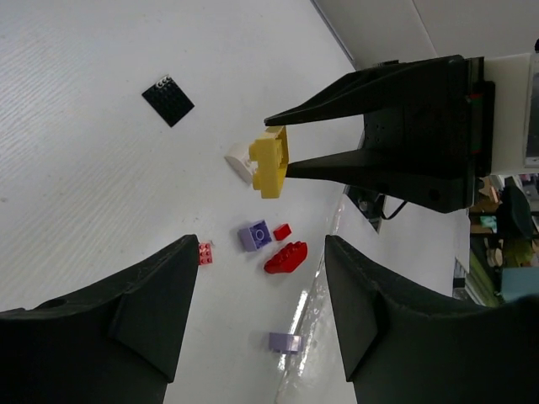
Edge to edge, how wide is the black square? 4.8 cm.
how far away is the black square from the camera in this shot 38.5 cm.
